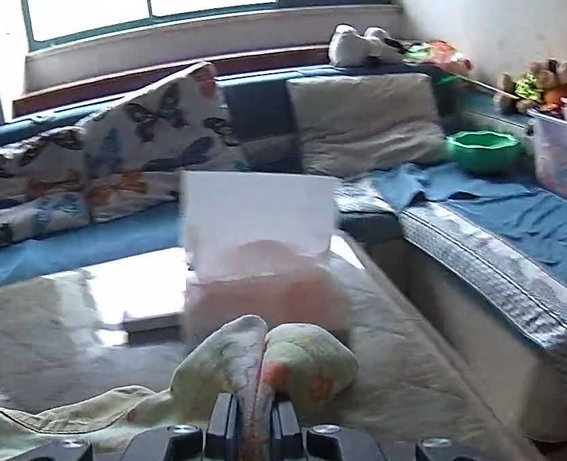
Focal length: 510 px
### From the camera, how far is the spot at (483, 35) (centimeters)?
Around 202.8 centimeters.

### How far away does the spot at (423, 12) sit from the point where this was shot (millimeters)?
Maybe 2453 millimeters.

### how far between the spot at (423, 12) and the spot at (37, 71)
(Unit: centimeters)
About 201.3 centimeters.

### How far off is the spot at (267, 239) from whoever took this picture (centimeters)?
Somewhere near 37.1 centimeters.

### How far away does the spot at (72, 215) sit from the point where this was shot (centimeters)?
It's about 162.6 centimeters away.

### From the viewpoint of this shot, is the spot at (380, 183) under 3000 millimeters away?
Yep.

